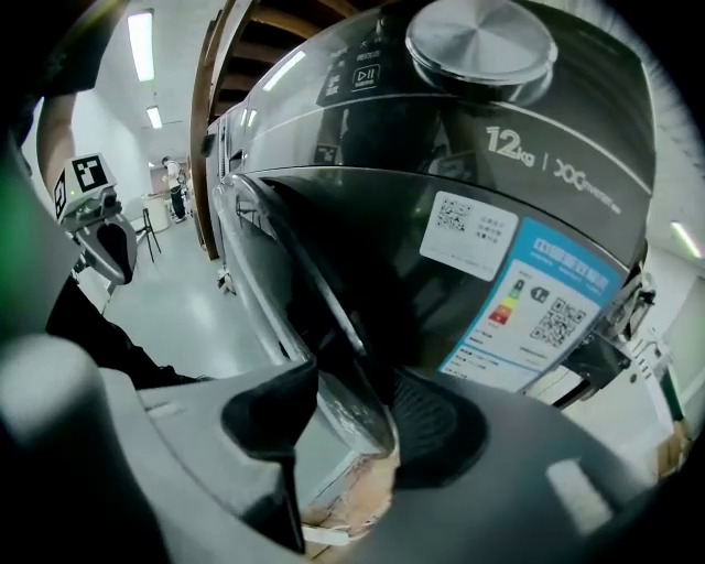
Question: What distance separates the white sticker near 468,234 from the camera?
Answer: ~6.4cm

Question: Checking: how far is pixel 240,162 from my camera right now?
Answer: ~19.9cm

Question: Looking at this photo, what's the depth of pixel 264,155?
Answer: ~14.2cm

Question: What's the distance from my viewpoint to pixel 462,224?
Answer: ~6.4cm

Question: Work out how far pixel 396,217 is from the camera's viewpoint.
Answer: ~8.4cm

